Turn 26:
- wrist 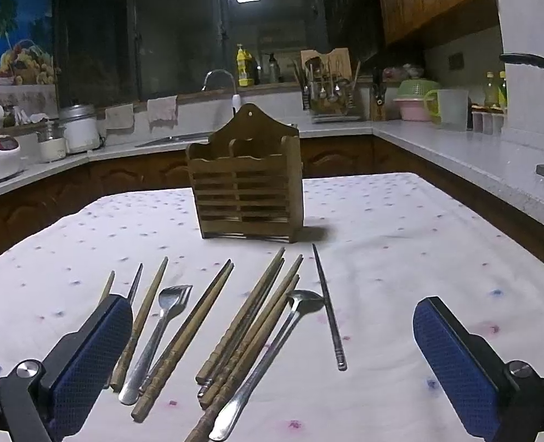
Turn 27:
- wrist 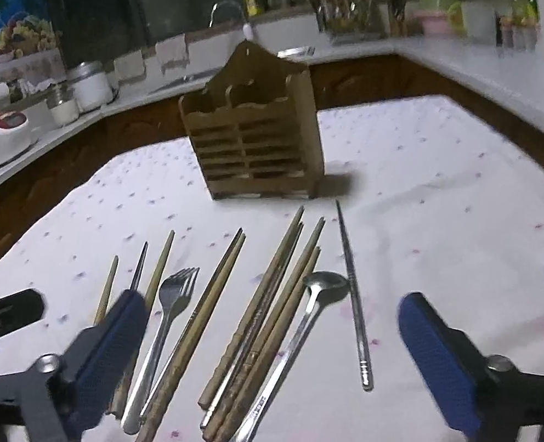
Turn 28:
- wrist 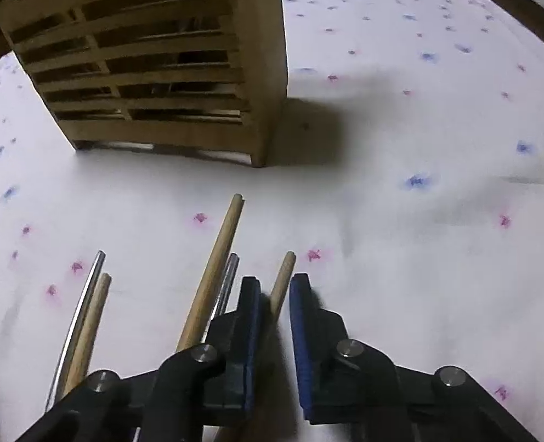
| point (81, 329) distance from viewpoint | 12.7cm |
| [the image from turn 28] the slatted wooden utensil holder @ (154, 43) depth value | 12.1cm |
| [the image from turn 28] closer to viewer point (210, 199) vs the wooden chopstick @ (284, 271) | the wooden chopstick @ (284, 271) |
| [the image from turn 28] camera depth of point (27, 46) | 13.1cm |
